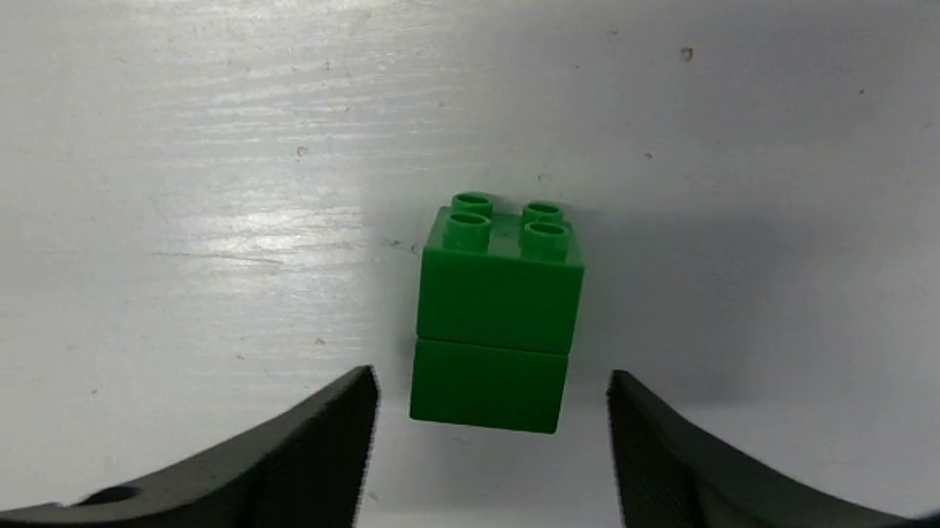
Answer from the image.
- Given the fingertips' 2cm straight-line range, does the green two-by-two lego at (501,273) lie out of range?
- yes
- On screen, is the green block at (464,383) positioned down or up compared with the green two-by-two lego at (501,273)?
- down
